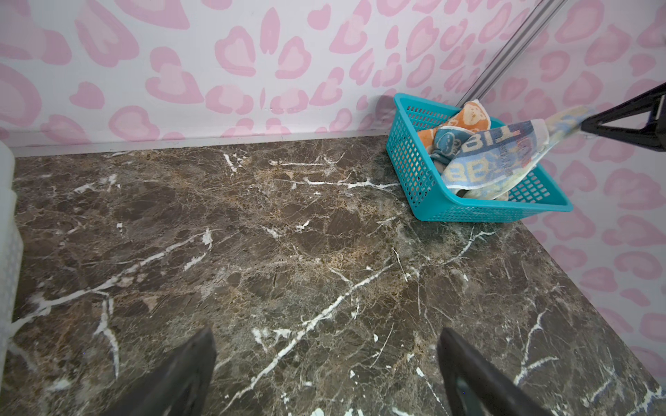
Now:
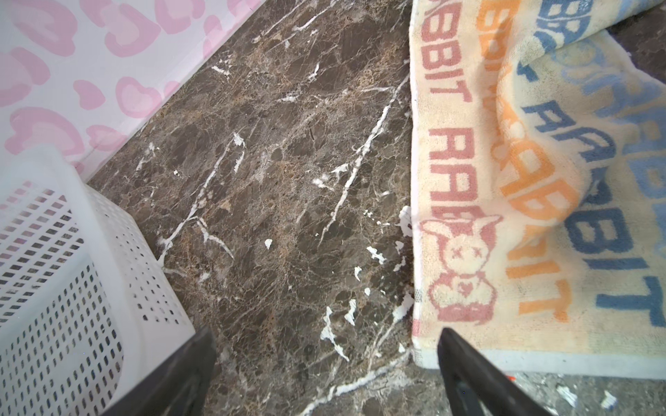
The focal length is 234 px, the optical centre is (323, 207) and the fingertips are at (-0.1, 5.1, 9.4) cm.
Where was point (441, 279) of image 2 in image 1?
out of view
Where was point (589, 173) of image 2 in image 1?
out of view
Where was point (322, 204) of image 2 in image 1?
[249, 362]
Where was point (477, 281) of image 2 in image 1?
out of view
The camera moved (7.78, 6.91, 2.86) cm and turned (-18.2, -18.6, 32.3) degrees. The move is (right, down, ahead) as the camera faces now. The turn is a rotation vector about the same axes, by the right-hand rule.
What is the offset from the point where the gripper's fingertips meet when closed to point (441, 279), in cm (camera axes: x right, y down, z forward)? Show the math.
In image 1: out of view, so can't triangulate
Depth by eye ~ 18.3 cm
Right of the camera ~ 9.2 cm
Down from the camera ~ 5.3 cm
From the fingertips = (right, down, depth) - fingertips = (9.2, 5.3, 18.3) - (-0.1, 5.1, 9.4) = (9.3, 0.2, 8.9) cm
Between the fingers? no
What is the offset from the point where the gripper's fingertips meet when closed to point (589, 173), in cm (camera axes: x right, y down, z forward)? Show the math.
In image 1: out of view, so can't triangulate
Depth by eye ~ 18.8 cm
Right of the camera ~ 21.5 cm
Down from the camera ~ -2.5 cm
From the fingertips = (right, down, depth) - fingertips = (21.5, -2.5, 18.8) - (-0.1, 5.1, 9.4) = (21.6, -7.6, 9.4) cm
Between the fingers? no
